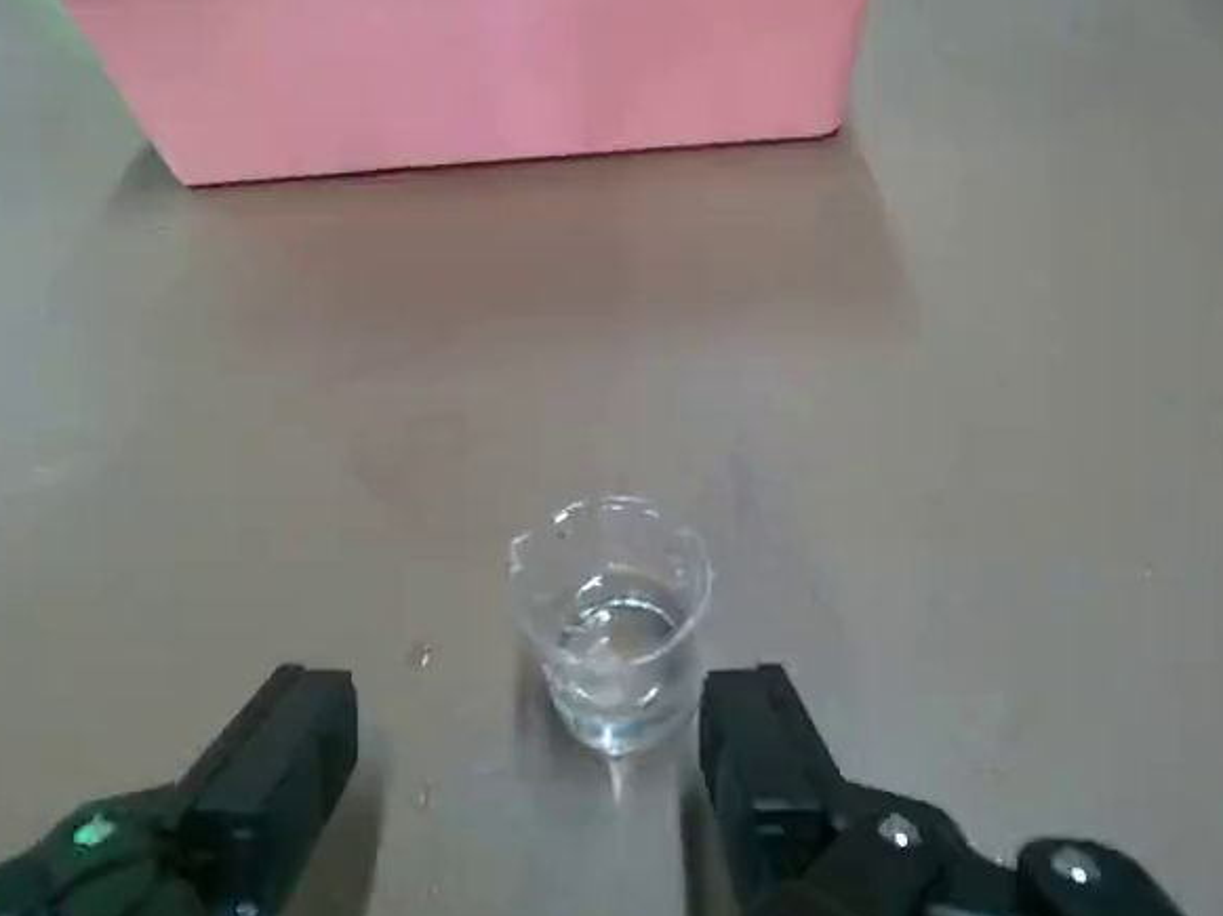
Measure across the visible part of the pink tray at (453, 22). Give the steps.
Actual size ≈ 29.8 cm
Edges: (95, 51), (855, 51)
Size in the image = 855 − 95 = 760 px
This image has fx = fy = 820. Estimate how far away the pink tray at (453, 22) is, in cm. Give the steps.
Distance = focal length × actual size / size in the image = 820 × 29.8 / 760 = 32.2 cm
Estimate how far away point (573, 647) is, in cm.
19.8
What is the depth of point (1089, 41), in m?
0.381
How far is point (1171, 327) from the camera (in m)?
0.251
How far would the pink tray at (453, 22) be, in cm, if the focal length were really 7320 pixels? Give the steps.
Distance = focal length × actual size / size in the image = 7320 × 29.8 / 760 = 287.0 cm
